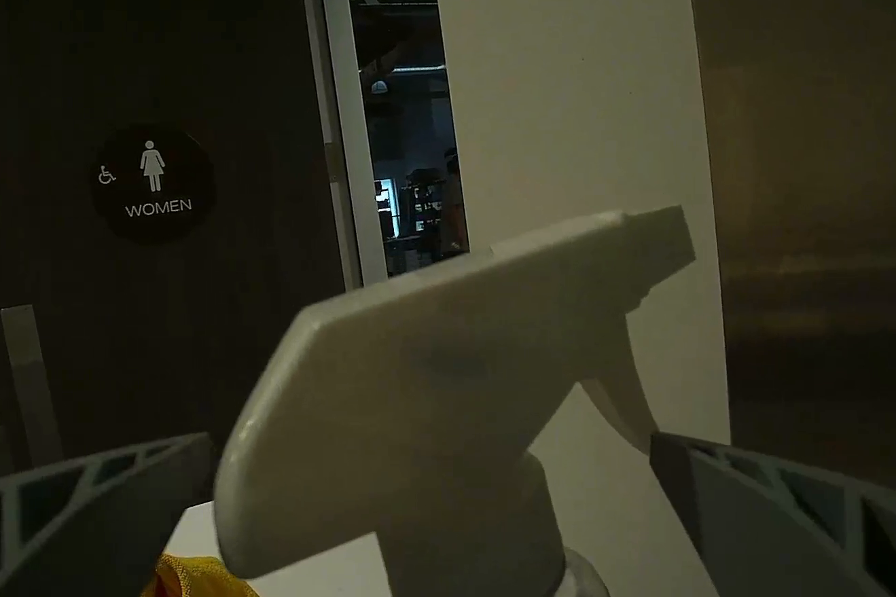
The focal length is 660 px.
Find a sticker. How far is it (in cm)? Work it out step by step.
Position in the image: (149, 179)
Edges: (91, 197), (213, 168)
Span in pixels = √((213 - 91)² + (197 - 168)²) = 125 px
Real span ≈ 30.5 cm
Depth = focal length × real span / span in pixels = 660 × 30.5 / 125 = 161.0 cm
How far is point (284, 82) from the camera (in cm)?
177.8
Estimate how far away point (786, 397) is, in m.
0.20
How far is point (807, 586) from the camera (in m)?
0.07
